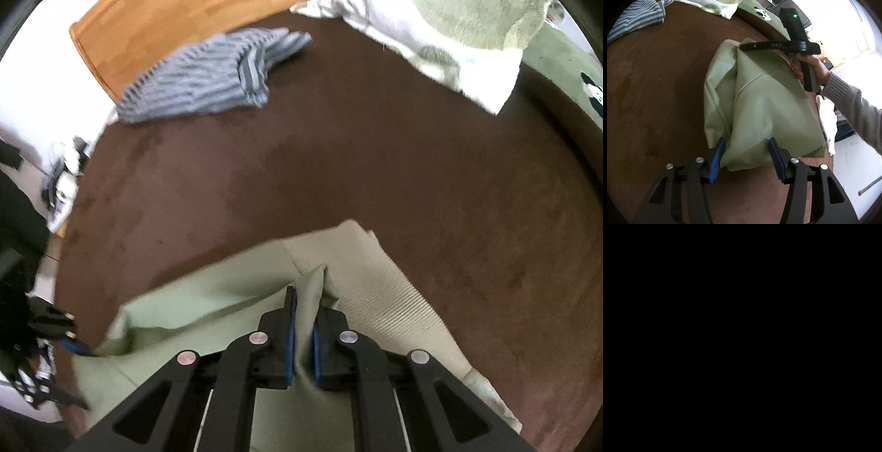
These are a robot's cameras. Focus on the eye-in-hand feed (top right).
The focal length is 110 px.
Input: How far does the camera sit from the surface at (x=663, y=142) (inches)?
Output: Somewhere near 4.0 in.
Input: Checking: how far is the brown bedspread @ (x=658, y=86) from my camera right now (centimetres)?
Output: The depth is 11.8 cm.
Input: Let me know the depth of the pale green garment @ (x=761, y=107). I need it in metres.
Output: I'd estimate 0.134 m.
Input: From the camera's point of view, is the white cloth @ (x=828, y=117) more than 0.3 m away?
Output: Yep
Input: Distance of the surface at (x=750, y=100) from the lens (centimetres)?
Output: 13.4 cm from the camera.
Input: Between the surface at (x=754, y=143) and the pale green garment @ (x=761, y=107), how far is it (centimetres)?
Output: Looks like 4.6 cm.
